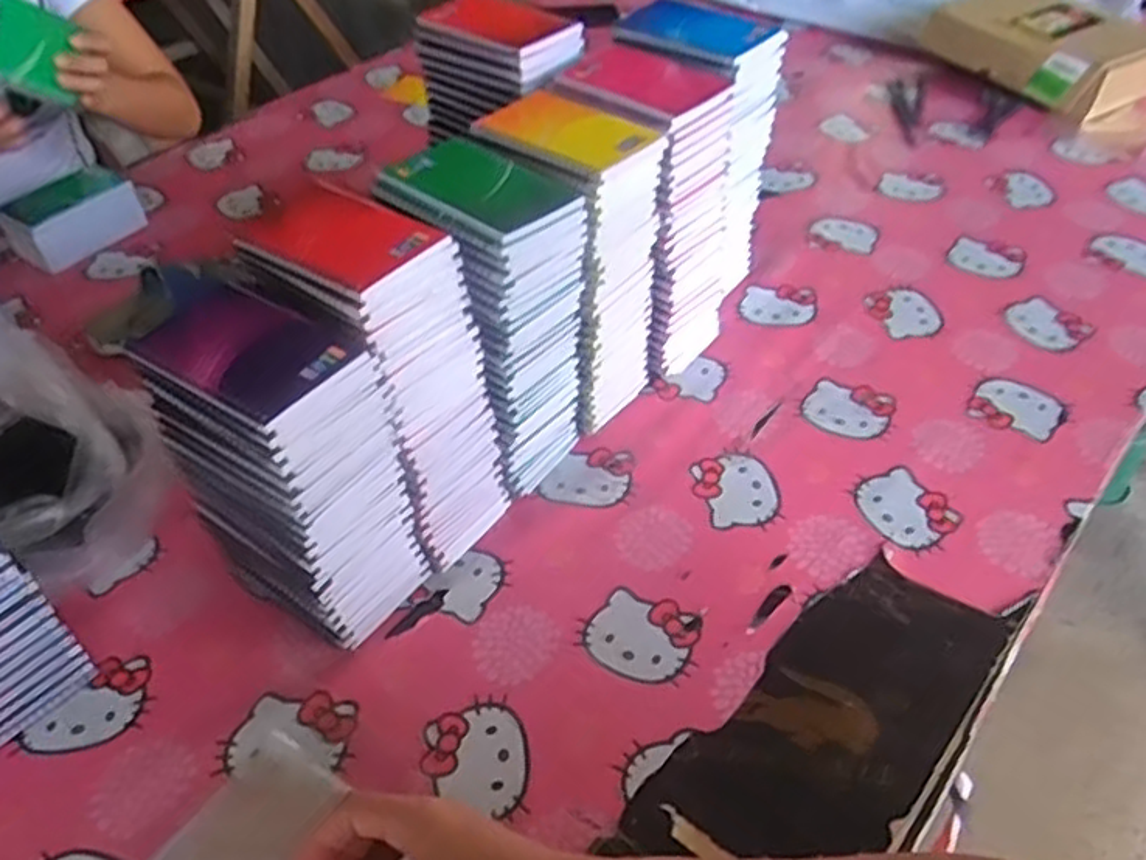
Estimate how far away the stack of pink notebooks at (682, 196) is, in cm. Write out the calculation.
Edges: (609, 42), (710, 344)
True size ≈ 29.4 cm
Apparent size = √((710 - 609)² + (344 - 42)²) = 318 px
Focal length ≈ 900 px
Depth = focal length × true size / apparent size = 900 × 29.4 / 318 = 83.2 cm
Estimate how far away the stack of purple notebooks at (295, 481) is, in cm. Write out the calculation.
Edges: (172, 269), (349, 649)
True size ≈ 29.8 cm
Apparent size = √((349 - 172)² + (649 - 269)²) = 419 px
Depth = focal length × true size / apparent size = 900 × 29.8 / 419 = 64.0 cm
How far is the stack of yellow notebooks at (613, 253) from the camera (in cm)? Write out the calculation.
Edges: (522, 96), (633, 400)
True size ≈ 28.3 cm
Apparent size = √((633 - 522)² + (400 - 96)²) = 324 px
Depth = focal length × true size / apparent size = 900 × 28.3 / 324 = 78.6 cm
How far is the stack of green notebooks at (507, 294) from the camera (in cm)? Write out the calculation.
Edges: (429, 145), (568, 451)
True size ≈ 26.9 cm
Apparent size = √((568 - 429)² + (451 - 145)²) = 336 px
Depth = focal length × true size / apparent size = 900 × 26.9 / 336 = 72.1 cm
